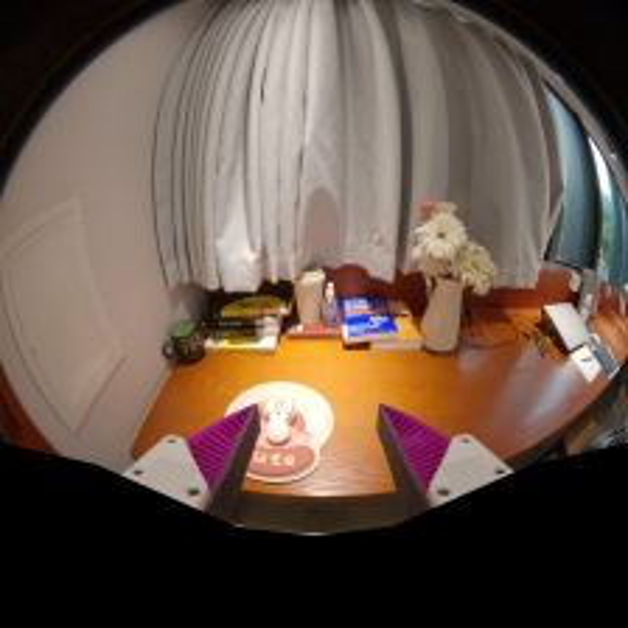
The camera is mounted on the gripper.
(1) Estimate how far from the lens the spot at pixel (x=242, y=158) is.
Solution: 45.6 cm.
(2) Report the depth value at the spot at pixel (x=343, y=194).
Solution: 60.2 cm.
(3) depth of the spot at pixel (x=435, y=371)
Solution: 56.4 cm.
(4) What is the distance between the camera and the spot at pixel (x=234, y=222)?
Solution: 51.1 cm.
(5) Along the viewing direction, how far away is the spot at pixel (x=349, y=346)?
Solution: 67.4 cm.
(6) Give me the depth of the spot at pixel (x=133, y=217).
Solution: 40.6 cm.
